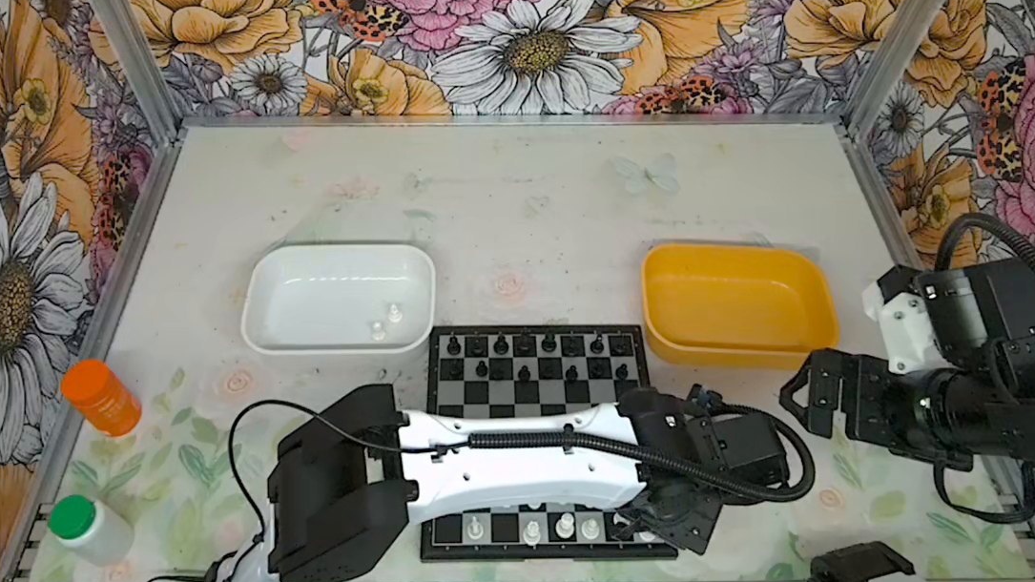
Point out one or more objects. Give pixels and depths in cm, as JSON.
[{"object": "orange capped bottle", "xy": [92, 387], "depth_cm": 81.8}, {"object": "white plastic bin", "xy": [301, 298], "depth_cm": 102.1}, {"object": "yellow plastic bin", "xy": [769, 306], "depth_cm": 99.6}, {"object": "green capped white bottle", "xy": [91, 530], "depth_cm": 73.8}]
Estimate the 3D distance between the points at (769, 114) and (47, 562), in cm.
124.1
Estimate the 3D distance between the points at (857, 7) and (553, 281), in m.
0.64
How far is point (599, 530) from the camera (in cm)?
80.2
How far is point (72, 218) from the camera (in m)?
1.00
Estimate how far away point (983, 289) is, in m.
0.46
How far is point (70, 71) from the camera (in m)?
1.00
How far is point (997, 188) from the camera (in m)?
0.96
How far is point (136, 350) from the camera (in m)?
0.97
